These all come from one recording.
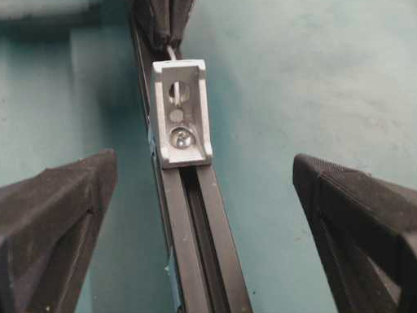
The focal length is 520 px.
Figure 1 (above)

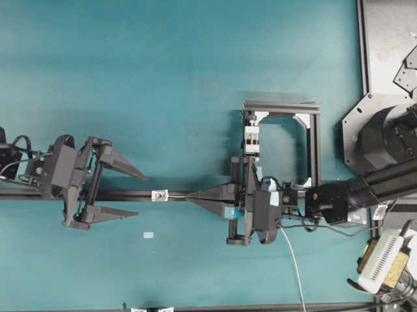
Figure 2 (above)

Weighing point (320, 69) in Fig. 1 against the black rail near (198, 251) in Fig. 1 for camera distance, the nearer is the black rail near (198, 251) in Fig. 1.
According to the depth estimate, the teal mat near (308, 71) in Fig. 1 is 29 centimeters from the camera.
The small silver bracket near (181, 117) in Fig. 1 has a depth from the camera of 20 centimeters.
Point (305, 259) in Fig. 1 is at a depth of 21 centimeters.
